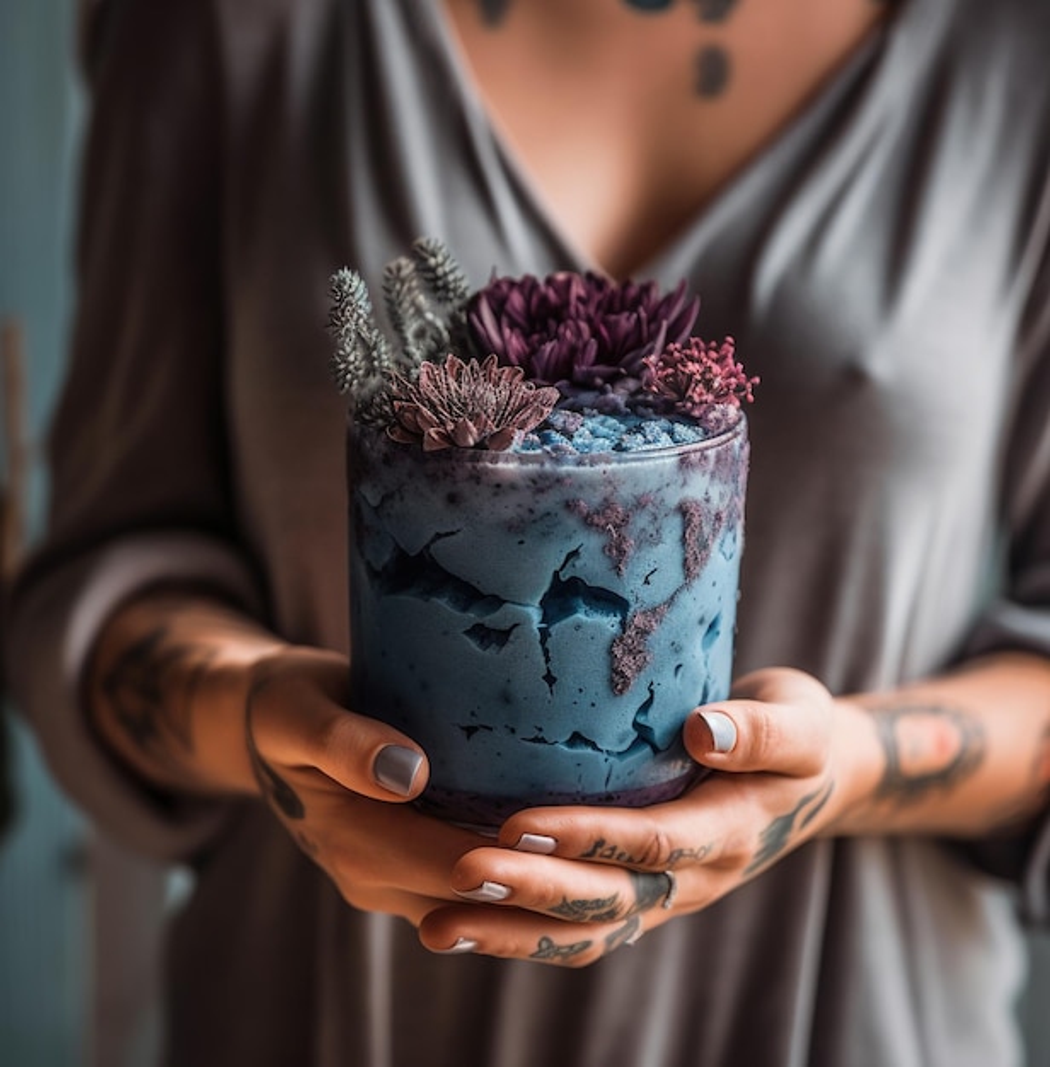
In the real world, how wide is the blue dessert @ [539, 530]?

Approximately 4.0 inches.

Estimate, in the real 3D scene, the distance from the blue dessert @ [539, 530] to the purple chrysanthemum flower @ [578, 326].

Approximately 2.4 inches.

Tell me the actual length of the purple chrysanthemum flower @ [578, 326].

Approximately 2.3 inches.

